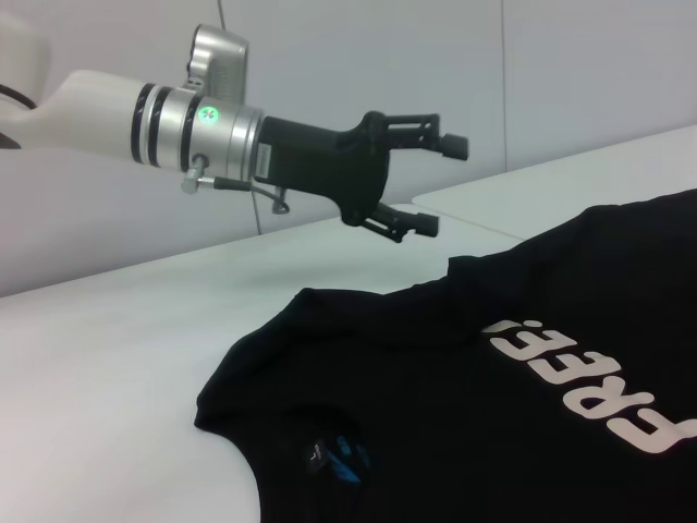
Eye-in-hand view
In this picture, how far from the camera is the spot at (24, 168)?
26.8 inches.
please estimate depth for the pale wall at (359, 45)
32.0 inches.
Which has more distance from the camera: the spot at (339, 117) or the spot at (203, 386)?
The spot at (339, 117).
